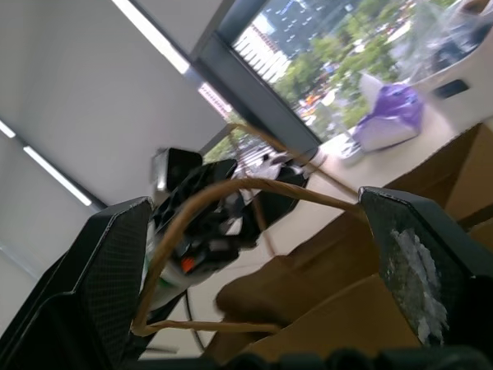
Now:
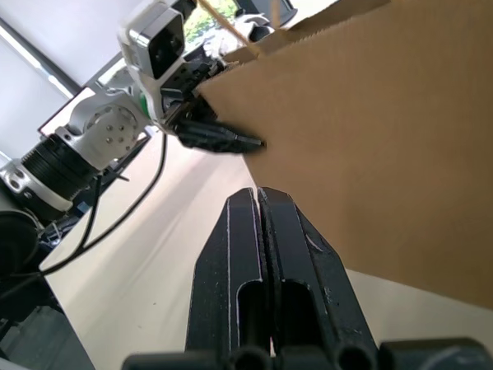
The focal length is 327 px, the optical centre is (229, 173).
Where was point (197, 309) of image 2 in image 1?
on the gripper
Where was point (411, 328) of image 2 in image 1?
out of view
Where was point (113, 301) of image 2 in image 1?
out of view
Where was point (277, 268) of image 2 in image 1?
on the gripper
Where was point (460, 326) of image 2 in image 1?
out of view
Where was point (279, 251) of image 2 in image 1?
on the gripper
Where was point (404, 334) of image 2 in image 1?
out of view
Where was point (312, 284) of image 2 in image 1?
on the gripper
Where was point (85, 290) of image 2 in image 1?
out of view
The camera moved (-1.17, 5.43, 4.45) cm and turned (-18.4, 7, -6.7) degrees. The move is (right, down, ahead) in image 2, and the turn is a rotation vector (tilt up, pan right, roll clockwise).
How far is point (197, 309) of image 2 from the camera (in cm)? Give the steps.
In image 1: it moves with the camera, so can't triangulate
Depth: about 6.0 cm
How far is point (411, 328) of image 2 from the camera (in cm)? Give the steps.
In image 1: out of view, so can't triangulate
Depth: about 16.2 cm
